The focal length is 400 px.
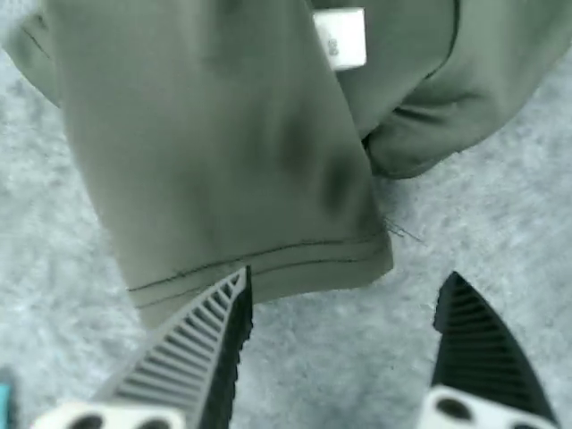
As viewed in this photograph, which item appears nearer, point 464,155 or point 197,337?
point 197,337

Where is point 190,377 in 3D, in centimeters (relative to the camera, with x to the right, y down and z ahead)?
(-2.0, 3.4, 8.5)

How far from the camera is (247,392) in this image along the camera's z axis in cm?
17.5

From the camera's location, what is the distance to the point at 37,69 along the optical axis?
0.567 feet

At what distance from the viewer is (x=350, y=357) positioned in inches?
6.66

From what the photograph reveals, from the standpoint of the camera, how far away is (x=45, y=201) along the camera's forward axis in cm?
18.3

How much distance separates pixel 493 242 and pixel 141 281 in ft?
0.477

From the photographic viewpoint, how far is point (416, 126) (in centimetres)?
15.4

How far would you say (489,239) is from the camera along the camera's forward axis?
6.36 inches

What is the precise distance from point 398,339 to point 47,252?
0.520ft

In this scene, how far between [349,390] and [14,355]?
0.504ft

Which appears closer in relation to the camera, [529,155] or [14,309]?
[529,155]

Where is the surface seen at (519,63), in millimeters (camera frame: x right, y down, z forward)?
(87, -56, 149)

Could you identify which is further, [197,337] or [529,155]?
[529,155]

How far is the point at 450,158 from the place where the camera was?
162mm

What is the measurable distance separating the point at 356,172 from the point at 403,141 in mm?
21

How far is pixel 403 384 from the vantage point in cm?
16.7
